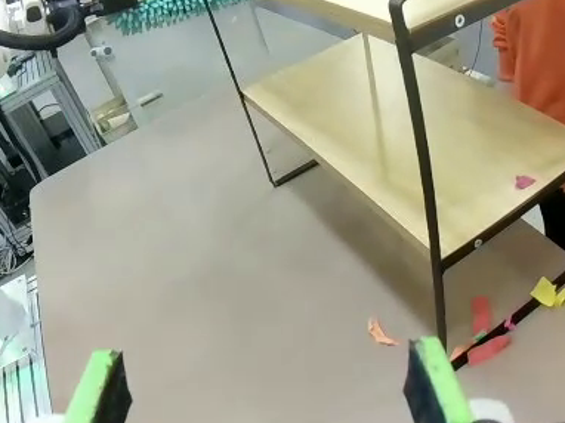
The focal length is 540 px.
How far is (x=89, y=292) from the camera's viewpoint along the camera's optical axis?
2.366 ft

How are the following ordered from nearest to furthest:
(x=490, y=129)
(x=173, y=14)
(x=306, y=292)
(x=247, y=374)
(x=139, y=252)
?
1. (x=490, y=129)
2. (x=247, y=374)
3. (x=306, y=292)
4. (x=139, y=252)
5. (x=173, y=14)

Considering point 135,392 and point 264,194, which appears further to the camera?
point 264,194

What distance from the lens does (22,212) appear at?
2322 mm

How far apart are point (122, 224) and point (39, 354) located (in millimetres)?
287

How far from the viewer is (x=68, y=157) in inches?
110.43

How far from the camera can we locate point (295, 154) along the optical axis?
82.7 cm

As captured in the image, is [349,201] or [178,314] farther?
[349,201]

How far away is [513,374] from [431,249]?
19.0 centimetres

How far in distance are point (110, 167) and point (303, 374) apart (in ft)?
2.030

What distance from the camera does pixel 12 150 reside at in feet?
8.571

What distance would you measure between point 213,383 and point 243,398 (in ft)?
0.140

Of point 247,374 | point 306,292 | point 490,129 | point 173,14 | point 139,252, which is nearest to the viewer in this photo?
point 490,129

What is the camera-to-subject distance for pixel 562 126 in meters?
0.453

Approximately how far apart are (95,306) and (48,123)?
280.1 centimetres

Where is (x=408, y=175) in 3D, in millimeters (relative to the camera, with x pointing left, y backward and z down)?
(-114, -469, -32)

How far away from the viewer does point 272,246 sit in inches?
27.24

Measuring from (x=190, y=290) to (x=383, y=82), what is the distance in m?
0.352

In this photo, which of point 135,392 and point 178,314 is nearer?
point 135,392

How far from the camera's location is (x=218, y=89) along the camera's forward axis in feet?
3.563

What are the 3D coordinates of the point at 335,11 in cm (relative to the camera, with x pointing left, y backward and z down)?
(-3.7, -34.0, -13.4)

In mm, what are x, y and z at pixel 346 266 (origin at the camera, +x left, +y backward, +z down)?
(-77, -629, 66)

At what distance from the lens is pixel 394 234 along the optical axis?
0.644 metres
